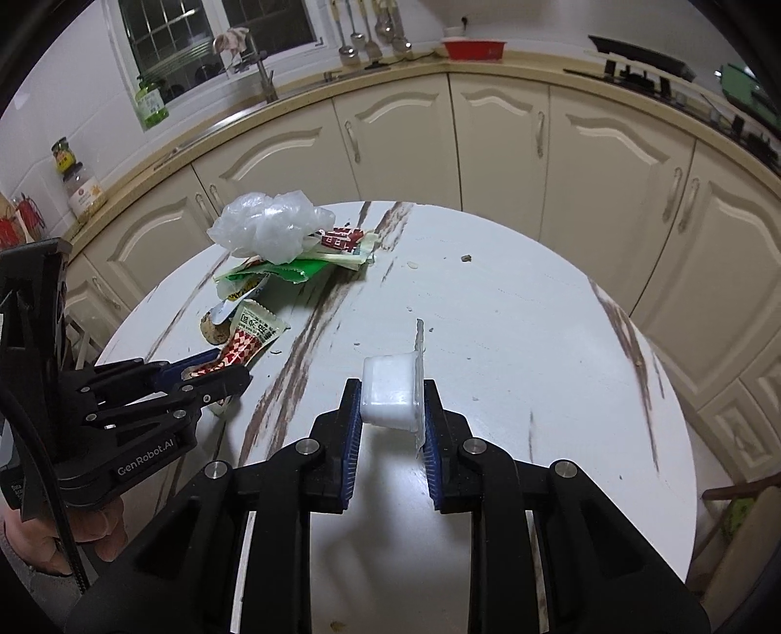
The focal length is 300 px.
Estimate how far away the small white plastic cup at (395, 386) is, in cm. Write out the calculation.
True size: about 2.5 cm
Edges: (362, 387), (424, 386)
Apparent size = sqrt((424 - 362)^2 + (387 - 386)^2) = 62 px
Depth = focal length * true size / apparent size = 300 * 2.5 / 62 = 12.1 cm
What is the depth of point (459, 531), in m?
0.106
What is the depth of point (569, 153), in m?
0.610
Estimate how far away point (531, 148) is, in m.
0.715
